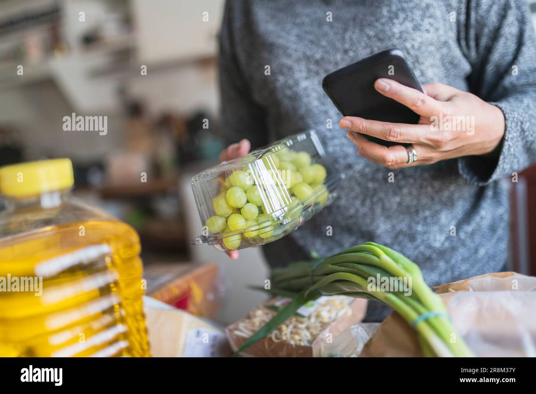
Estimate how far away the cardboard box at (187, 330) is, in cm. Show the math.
Edges: (147, 331), (224, 332)
Physical size ≈ 11.4 cm
Size in the image = √((224 - 147)² + (332 - 331)²) = 77 px
Focal length ≈ 400 px
Distance from the camera = focal length · physical size / size in the image = 400 · 11.4 / 77 = 59.2 cm
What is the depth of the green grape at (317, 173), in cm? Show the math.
Edges: (318, 163), (318, 184)
Physical size ≈ 3.0 cm
Size in the image = 184 - 163 = 21 px
Distance from the camera = focal length · physical size / size in the image = 400 · 3.0 / 21 = 57.1 cm
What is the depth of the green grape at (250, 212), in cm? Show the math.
Edges: (240, 211), (258, 211)
Physical size ≈ 2.2 cm
Size in the image = 258 - 240 = 18 px
Distance from the camera = focal length · physical size / size in the image = 400 · 2.2 / 18 = 48.9 cm
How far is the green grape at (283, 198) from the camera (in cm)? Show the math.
Edges: (279, 186), (279, 208)
Physical size ≈ 2.9 cm
Size in the image = 208 - 186 = 22 px
Distance from the camera = focal length · physical size / size in the image = 400 · 2.9 / 22 = 52.7 cm
